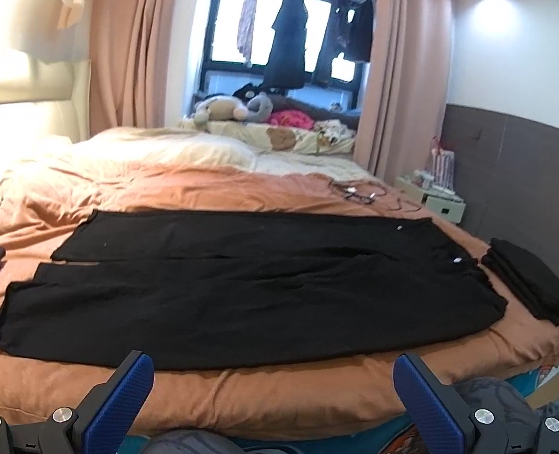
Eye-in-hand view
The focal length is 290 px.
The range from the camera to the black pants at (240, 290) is 0.41 m.
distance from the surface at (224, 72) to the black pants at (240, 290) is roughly 2.57 m
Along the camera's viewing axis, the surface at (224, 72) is 2.41 m out.
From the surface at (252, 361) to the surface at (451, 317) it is 0.33 m.
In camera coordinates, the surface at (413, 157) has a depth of 1.93 m.
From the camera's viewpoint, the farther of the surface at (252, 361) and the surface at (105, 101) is the surface at (105, 101).
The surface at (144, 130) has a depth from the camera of 1.32 m.
